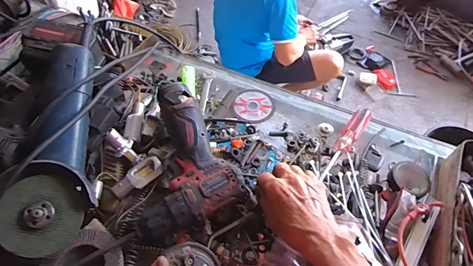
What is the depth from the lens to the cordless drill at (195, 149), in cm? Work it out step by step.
Opposite edges: (180, 82), (155, 243)
Physical span across the view ≈ 22.7 cm
Span in pixels = √((180 - 155)² + (243 - 82)²) = 163 px
Focal length ≈ 330 px
Distance = focal length × physical span / span in pixels = 330 × 22.7 / 163 = 46.0 cm
